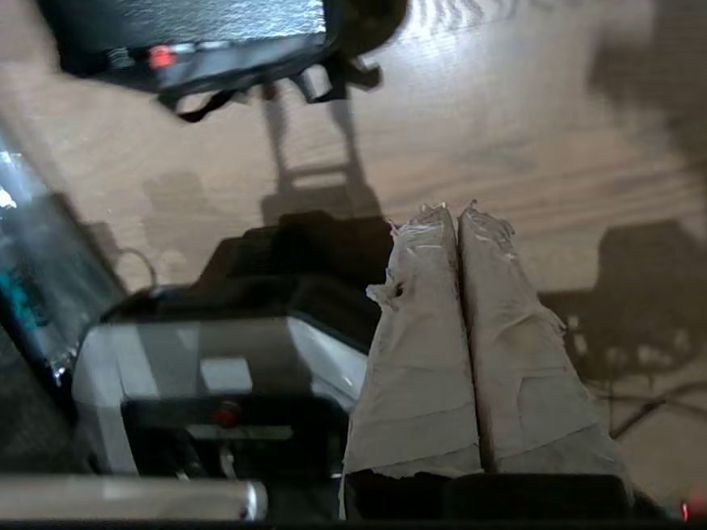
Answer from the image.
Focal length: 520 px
**Question:** How far into the scene is pixel (167, 383), counting from the camera?
**Answer:** 52.2 cm.

**Question:** How far is pixel (211, 134) from me, looking through this camera?
**Answer:** 71.1 cm.

**Question:** If I'm looking through this camera, how far away is pixel (572, 30)?
**Answer:** 52.3 cm.

**Question:** Could you check which is nearer to the camera, pixel (90, 65) or pixel (212, 182)?
**Answer:** Pixel (90, 65).

**Question:** Pixel (227, 157) to pixel (572, 30), how far?
**Answer:** 45.6 cm.

**Question:** Could you tell me how far apart pixel (212, 182) and pixel (148, 204) really are?
**Answer:** 12.0 cm.

**Question:** At what distance from the camera does pixel (227, 157) appear?
**Answer:** 72.0 cm.

